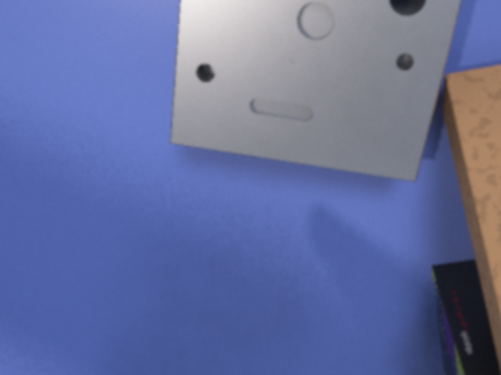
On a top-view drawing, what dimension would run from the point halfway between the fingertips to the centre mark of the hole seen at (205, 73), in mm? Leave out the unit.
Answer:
55
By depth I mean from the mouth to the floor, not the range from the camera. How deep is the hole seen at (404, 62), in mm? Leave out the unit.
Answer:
10
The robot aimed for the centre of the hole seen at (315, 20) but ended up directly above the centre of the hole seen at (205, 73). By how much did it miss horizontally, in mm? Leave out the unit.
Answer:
37
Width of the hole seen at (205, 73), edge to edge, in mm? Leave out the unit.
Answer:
6
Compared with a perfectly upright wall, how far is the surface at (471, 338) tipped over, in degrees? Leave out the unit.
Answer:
0
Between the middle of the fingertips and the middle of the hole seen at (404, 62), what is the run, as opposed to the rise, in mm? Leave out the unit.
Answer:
48
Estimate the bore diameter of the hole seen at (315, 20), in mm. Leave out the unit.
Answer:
11
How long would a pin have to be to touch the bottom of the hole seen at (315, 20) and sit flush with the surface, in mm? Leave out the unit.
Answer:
4
